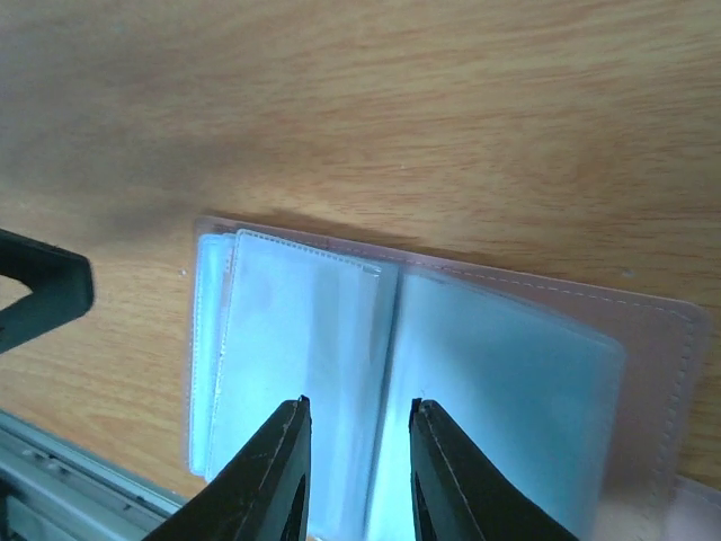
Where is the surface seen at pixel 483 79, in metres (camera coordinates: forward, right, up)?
(0.117, 0.034, 0.050)

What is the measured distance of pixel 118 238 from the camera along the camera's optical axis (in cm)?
19.8

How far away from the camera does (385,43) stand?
0.424 ft

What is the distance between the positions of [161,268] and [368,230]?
9.9 cm

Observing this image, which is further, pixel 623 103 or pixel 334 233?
pixel 334 233

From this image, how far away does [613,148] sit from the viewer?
0.104 m

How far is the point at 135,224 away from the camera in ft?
0.628

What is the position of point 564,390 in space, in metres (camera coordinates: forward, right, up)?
(0.111, 0.053, -0.031)

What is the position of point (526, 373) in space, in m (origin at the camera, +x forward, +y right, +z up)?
(0.115, 0.044, -0.028)

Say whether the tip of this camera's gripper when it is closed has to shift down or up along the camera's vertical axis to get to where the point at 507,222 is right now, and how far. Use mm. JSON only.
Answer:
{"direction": "up", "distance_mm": 46}

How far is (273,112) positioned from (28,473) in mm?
274

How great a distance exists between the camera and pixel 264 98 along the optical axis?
0.499 feet

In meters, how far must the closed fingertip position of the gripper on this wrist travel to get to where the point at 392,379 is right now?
0.038

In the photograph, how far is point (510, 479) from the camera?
11.7 centimetres

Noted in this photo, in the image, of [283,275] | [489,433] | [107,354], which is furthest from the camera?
[107,354]

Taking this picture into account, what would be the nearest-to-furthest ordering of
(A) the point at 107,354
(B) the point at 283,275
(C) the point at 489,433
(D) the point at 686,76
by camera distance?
(D) the point at 686,76, (C) the point at 489,433, (B) the point at 283,275, (A) the point at 107,354

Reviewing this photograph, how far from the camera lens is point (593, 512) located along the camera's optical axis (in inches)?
4.44

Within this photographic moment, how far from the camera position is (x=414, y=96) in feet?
0.415

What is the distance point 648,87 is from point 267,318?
12.1 cm

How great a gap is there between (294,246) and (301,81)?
0.054 m

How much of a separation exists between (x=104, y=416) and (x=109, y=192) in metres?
0.111

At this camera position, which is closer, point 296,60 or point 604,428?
point 604,428

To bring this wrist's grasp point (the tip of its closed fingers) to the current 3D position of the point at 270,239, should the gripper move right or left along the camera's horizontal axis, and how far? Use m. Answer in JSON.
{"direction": "left", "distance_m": 0.029}

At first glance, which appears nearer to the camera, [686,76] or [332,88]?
[686,76]

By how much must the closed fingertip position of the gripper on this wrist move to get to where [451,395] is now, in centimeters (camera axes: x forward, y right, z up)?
(2.8, 2.6, -0.2)

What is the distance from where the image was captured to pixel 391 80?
129 mm

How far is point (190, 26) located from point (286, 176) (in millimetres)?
73
